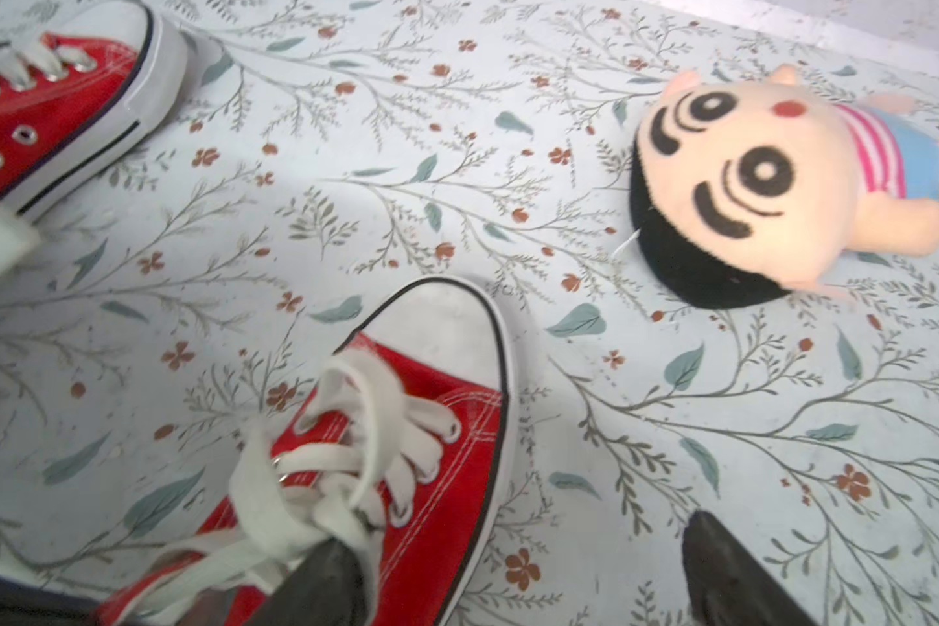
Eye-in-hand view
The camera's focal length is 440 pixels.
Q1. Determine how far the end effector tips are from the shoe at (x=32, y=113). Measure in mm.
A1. It measures 333 mm.

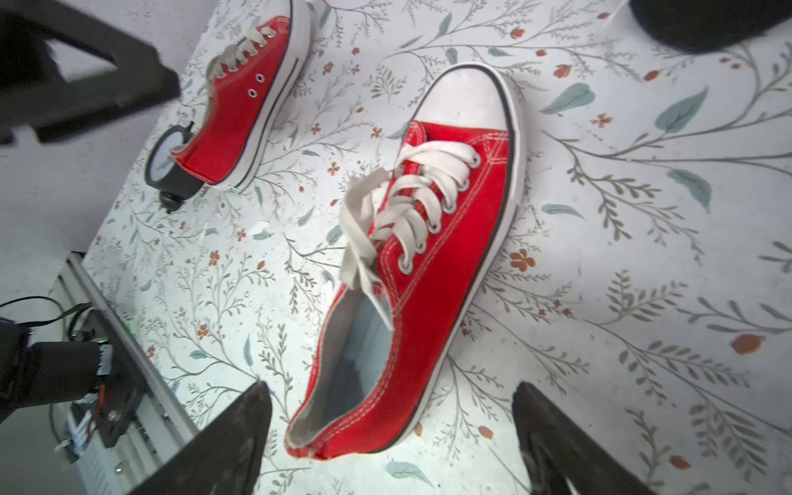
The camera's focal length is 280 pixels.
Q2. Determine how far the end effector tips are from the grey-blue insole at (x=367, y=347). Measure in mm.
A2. It measures 59 mm.

